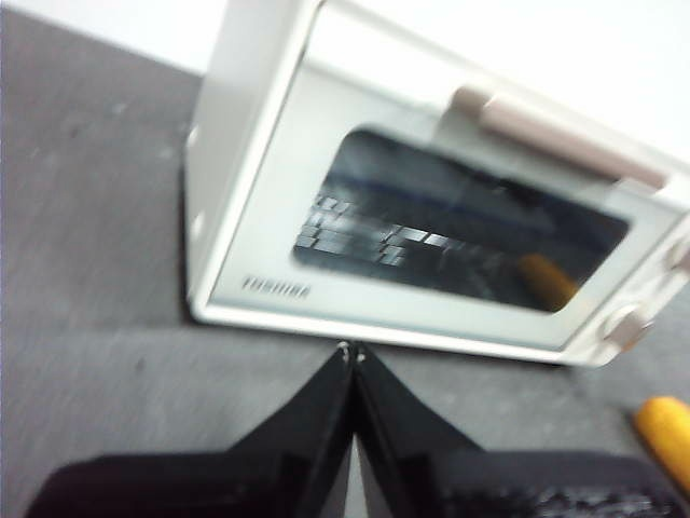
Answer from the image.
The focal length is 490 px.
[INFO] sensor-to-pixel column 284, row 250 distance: 26.5 centimeters
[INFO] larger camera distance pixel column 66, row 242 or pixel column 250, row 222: Pixel column 66, row 242
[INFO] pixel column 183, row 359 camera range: 27.9 centimeters
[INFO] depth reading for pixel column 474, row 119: 24.2 centimeters
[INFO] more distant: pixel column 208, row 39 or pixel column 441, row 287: Pixel column 208, row 39
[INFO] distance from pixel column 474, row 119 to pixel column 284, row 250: 11.9 centimeters
